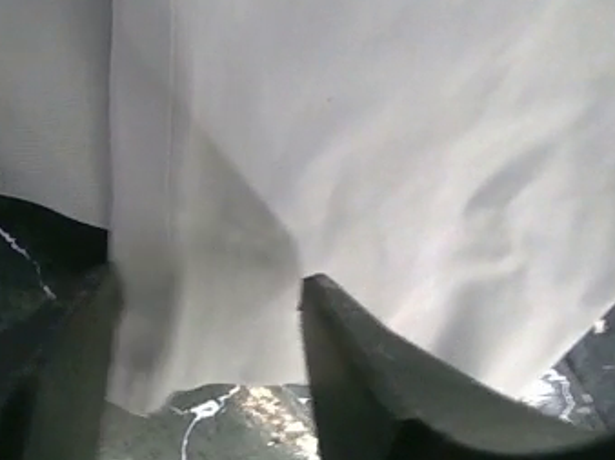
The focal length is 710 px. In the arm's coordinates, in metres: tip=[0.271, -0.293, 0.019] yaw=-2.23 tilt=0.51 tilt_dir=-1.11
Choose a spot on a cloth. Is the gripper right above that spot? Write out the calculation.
Cloth: pixel (432, 30)
Spot straight below the gripper: (203, 267)
Offset right in the image ≈ 0.047 m
Offset up in the image ≈ 0.050 m
Image right, in the arm's axes = (cos(yaw), sin(yaw)) = (cos(-2.23), sin(-2.23)) = (-0.612, -0.790)
Image up, in the arm's axes = (-sin(yaw), cos(yaw)) = (0.790, -0.612)
Move = offset right × image right + offset up × image up = 0.047 × (-0.612, -0.790) + 0.050 × (0.790, -0.612) = (0.011, -0.068) m
Goal = tip + move = (0.271, -0.293) + (0.011, -0.068) = (0.282, -0.361) m
Distance to move = √(0.011² + (-0.068)²) = 0.069 m
Lined up (within 0.02 m)? 0.069 ≥ 0.02, so no
